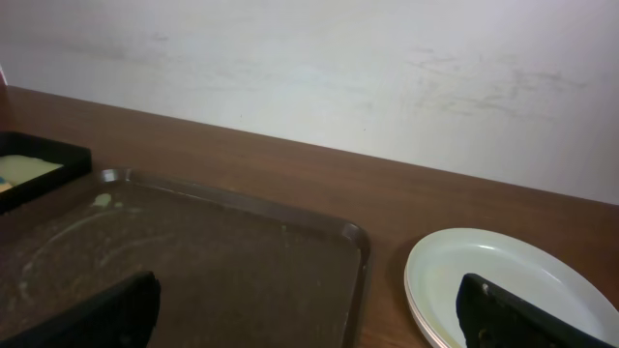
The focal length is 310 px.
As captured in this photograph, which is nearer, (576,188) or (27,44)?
(576,188)

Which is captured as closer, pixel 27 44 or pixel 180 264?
pixel 180 264

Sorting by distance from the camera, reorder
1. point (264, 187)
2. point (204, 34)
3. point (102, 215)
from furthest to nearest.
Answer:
1. point (204, 34)
2. point (264, 187)
3. point (102, 215)

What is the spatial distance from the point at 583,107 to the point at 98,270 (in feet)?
2.306

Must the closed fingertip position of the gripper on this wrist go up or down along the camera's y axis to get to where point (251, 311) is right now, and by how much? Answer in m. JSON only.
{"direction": "down", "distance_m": 0.093}

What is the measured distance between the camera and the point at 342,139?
640 millimetres

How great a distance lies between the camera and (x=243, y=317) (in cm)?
28.2

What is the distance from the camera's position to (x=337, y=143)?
0.649 meters

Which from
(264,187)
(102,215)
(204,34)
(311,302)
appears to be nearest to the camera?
(311,302)

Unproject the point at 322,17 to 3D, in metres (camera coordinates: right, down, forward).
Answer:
(0.028, -0.273, 0.551)

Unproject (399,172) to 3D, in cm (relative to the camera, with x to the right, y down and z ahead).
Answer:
(17.3, 0.0, 58.3)

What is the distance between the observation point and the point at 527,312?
2.66 inches

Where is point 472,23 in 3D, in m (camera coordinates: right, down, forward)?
(0.260, -0.234, 0.489)

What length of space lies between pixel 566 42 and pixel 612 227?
28.9 cm

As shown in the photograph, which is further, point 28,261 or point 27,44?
point 27,44

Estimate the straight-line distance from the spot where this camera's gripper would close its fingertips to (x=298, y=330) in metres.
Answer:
0.209

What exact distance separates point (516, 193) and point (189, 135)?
0.631 metres

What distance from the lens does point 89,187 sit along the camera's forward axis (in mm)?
437

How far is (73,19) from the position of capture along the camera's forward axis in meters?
0.707

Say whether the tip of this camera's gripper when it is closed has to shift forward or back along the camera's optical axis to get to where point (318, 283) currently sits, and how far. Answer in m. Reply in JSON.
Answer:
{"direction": "forward", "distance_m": 0.229}

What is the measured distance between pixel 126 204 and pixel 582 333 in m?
0.462

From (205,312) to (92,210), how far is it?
23.2 centimetres

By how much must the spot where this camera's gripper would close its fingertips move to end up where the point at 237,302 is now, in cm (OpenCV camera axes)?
(-6.5, 8.8, 20.1)

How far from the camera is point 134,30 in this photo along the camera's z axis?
67.2 centimetres

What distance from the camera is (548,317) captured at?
0.066 m

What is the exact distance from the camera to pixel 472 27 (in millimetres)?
491

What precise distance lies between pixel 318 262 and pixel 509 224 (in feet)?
0.994
